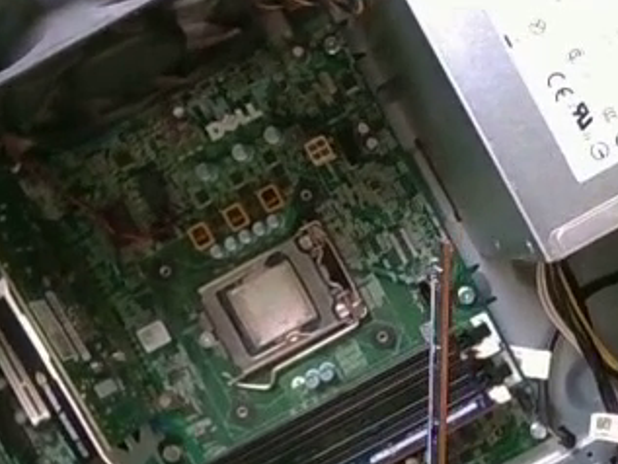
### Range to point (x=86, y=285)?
approx. 358 mm

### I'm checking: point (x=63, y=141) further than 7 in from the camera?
yes

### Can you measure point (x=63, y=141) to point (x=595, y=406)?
approx. 269 mm

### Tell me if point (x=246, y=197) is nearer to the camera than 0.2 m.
no

